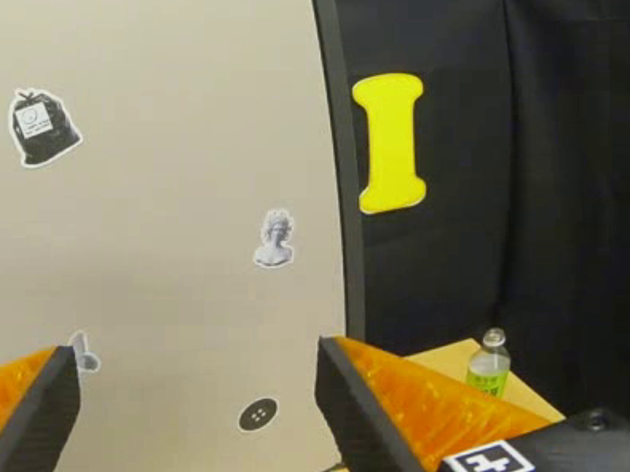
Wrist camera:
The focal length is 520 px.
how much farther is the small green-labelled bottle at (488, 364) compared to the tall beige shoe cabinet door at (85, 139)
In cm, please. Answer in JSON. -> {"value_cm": 40.2}
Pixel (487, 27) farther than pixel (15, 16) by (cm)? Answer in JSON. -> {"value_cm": 76.9}
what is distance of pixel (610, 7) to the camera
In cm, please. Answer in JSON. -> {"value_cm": 79.3}
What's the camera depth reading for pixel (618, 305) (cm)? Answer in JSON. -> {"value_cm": 96.5}
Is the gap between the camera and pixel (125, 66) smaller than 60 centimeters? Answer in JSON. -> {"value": true}
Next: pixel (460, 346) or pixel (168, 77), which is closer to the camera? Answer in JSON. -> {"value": "pixel (168, 77)"}
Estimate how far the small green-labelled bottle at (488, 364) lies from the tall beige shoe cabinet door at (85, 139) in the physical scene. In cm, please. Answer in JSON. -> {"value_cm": 61.2}
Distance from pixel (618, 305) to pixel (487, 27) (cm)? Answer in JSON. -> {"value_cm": 72.3}
